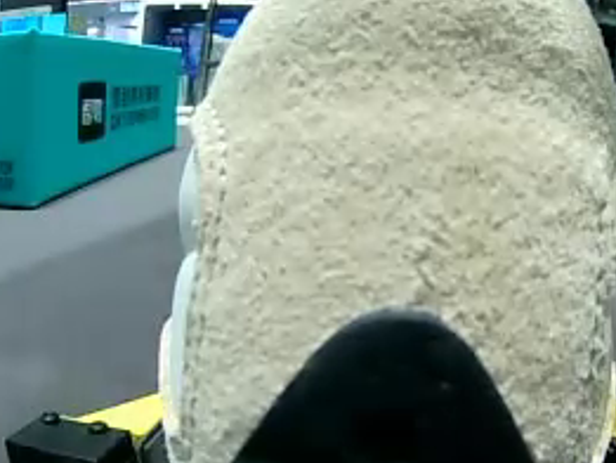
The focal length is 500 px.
Looking at this photo, what's the depth of pixel (426,126), in metres?
0.071 m
I need to know which of pixel (152,407) and pixel (560,124) is farther from the camera.
pixel (152,407)
Is pixel (487,161) nearer to the camera than pixel (164,12), or the other way round?
pixel (487,161)
What's the depth of pixel (499,135) in this frame, in metres?
0.069 m
Give me the depth of pixel (430,235). In metres, please.
0.068 m
I'd like to know the distance between pixel (560,124) and pixel (164,12). In metres, please.
5.706 m
Measure how far pixel (152,407) and pixel (430,235) are from each other. In metres, please.
0.073 m
